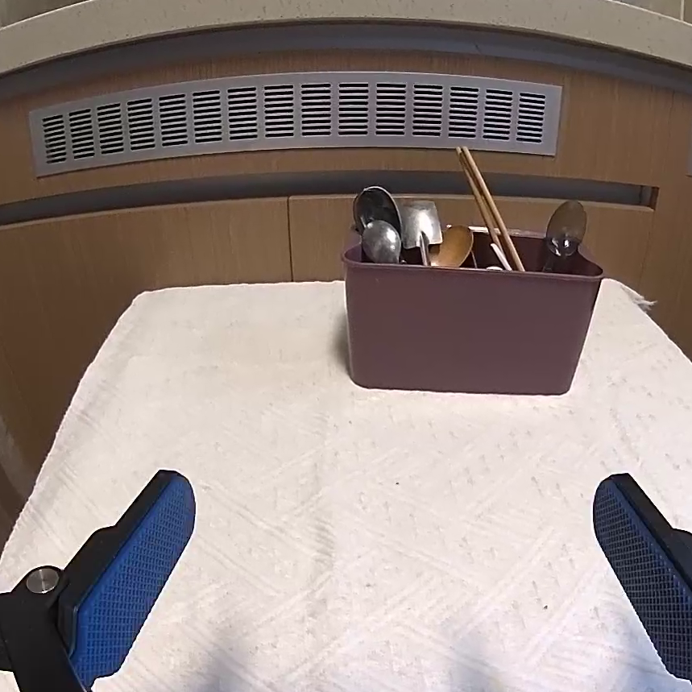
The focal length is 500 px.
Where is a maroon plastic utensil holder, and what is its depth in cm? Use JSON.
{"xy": [437, 329], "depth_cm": 34.7}
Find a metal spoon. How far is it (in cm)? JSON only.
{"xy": [383, 246], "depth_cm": 36.8}
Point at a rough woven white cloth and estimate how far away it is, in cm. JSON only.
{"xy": [391, 627], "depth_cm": 21.0}
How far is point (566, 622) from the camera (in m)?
0.208
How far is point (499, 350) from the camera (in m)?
0.354
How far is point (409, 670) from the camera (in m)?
0.190
